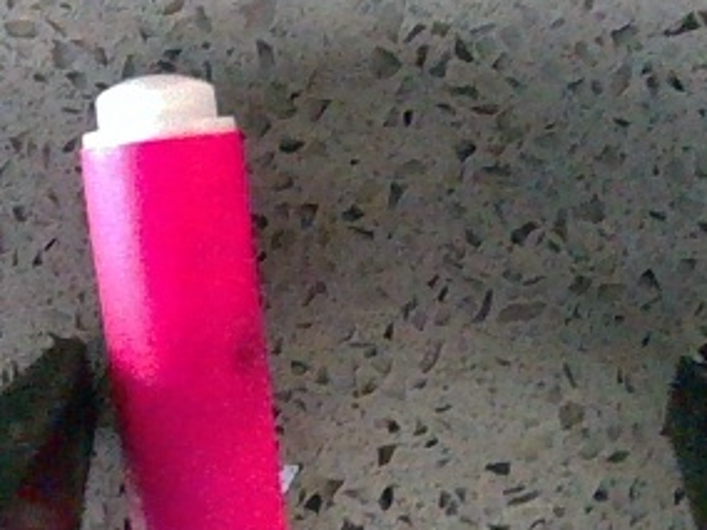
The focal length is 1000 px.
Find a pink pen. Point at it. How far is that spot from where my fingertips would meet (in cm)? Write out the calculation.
Where the fingertips would meet: pixel (362, 374), depth ≈ 10.0 cm
Pink pen: pixel (165, 162), depth ≈ 9.0 cm
Ahead = object depth - fingertip depth = 9.0 - 10.0 = -1.0 cm
Right of the fingertips ≈ -1.9 cm
Down from the fingertips ≈ -2.1 cm
Total distance = √(ahead² + right² + down²) = √((-1.0)² + (-1.9)² + (-2.1)²) = 3.0 cm
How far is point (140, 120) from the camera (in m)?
0.09
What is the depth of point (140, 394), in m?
0.09
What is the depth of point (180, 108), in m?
0.09
